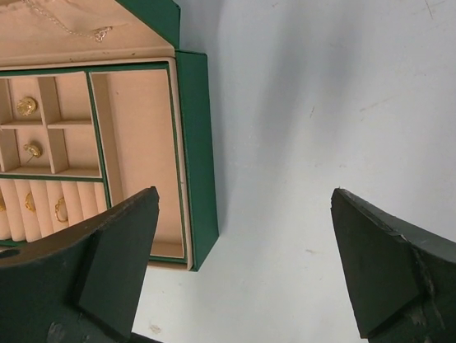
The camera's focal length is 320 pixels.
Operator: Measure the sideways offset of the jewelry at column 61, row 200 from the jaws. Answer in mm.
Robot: Left: 159 mm
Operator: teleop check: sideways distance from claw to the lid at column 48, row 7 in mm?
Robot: Left: 116 mm
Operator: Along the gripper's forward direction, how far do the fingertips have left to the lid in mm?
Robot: 106 mm
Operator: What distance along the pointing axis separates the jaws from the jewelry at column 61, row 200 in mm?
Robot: 63 mm
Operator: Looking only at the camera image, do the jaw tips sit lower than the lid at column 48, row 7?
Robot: Yes
